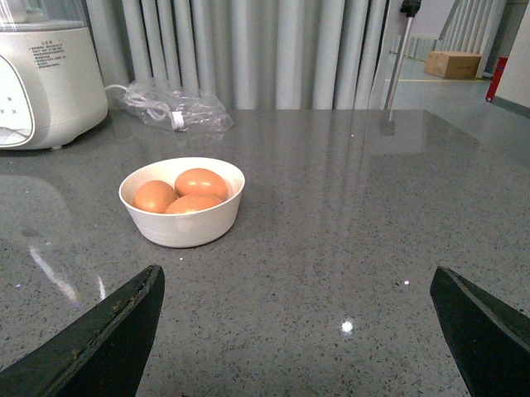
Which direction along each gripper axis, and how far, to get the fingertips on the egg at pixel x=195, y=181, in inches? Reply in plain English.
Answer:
In the gripper's frame, the offset from the fingertips to the egg at pixel x=195, y=181 is 3.2 inches left, 3.3 inches down and 9.2 inches forward.
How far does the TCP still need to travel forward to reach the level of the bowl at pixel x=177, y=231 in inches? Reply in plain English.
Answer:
Counting only the direction the gripper points, the bowl is ahead of the jaw tips by 6.3 inches.
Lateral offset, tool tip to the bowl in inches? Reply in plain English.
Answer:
The lateral offset of the bowl from the gripper fingertips is 3.4 inches left.
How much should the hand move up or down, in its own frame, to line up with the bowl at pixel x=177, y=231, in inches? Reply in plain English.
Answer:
In gripper coordinates, the vertical correction needed to align with the bowl at pixel x=177, y=231 is 3.8 inches down.
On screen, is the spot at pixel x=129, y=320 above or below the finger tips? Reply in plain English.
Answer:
In the frame, the spot at pixel x=129, y=320 is below the finger tips.
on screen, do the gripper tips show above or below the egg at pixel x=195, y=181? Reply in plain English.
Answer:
The gripper tips appear below the egg at pixel x=195, y=181 in the picture.
